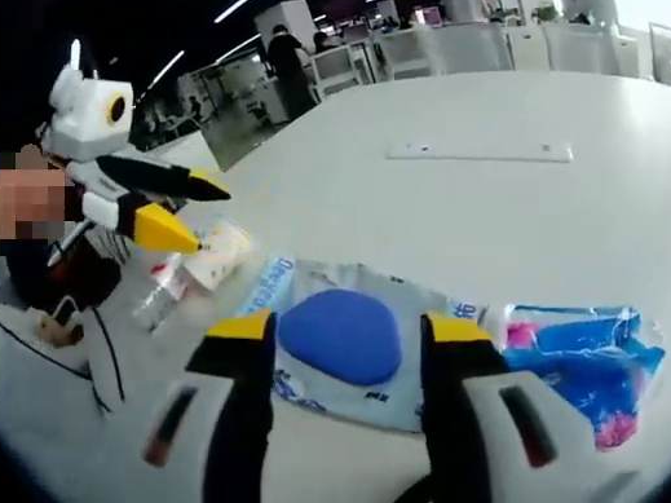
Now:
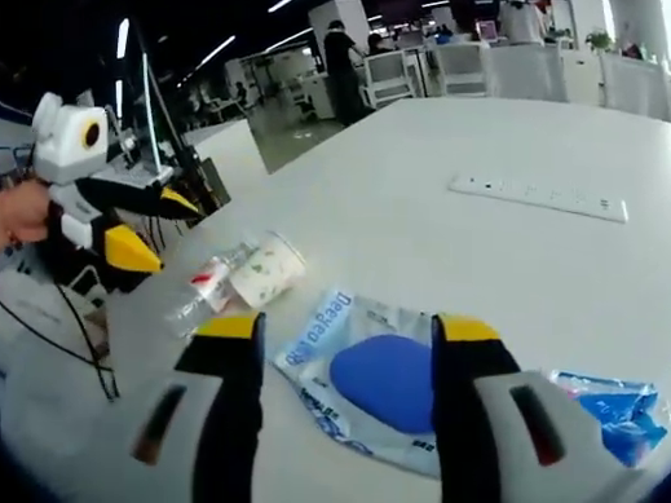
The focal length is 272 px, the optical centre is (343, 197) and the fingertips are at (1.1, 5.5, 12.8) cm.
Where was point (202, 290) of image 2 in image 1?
[160, 279]
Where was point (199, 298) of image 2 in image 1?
[158, 287]
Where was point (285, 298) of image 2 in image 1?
[236, 274]
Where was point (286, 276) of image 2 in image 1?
[233, 252]
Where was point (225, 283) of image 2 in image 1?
[181, 270]
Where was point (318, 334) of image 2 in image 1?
[265, 299]
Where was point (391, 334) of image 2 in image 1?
[332, 289]
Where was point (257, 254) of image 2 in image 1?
[206, 236]
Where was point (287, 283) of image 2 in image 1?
[236, 260]
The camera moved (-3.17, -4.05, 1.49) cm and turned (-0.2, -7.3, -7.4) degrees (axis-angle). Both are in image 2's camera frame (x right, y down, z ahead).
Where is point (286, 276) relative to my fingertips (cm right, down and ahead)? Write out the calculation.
In image 1: (233, 252)
Lens distortion: small
Corrected for the turn = (233, 252) rotated by (0.2, 7.3, 7.4) degrees = (266, 237)
Shift in y = 237 - 276 = -39 px
Pixels from centre = 237 - 197 = 40 px
Depth = (focal length × move down - pixels from centre × move ahead) / shift = (272 × (-4.05) - 40 × 1.49) / (-39) = (-1101.6 - 59.6) / (-39) = -1161.2 / (-39) = 29.8 cm
Right of the camera ≈ -6.6 cm
Down from the camera ≈ 9.0 cm
From the fingertips = (right, down, depth) - fingertips = (-6.6, 9.0, 29.8) - (1.1, 5.5, 12.8) = (-7.7, 3.5, 17.0) cm
Would closing now pinch that exact spot? no
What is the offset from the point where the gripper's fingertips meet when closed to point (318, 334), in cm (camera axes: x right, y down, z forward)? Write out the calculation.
In image 1: (265, 299)
Lens distortion: too large to triangulate
Depth ≈ 23.3 cm
Right of the camera ≈ -2.4 cm
Down from the camera ≈ 12.9 cm
From the fingertips = (right, down, depth) - fingertips = (-2.4, 12.9, 23.3) - (1.1, 5.5, 12.8) = (-3.5, 7.4, 10.5) cm
Would closing now pinch that exact spot? no
